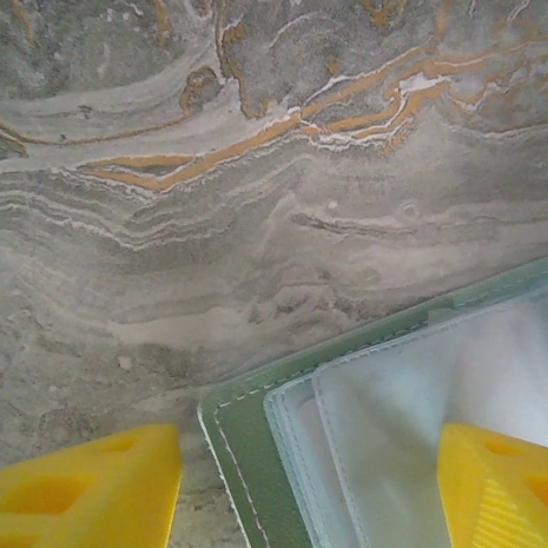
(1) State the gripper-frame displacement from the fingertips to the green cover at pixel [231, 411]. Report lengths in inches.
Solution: Left by 0.6 inches, up by 0.2 inches, forward by 0.3 inches
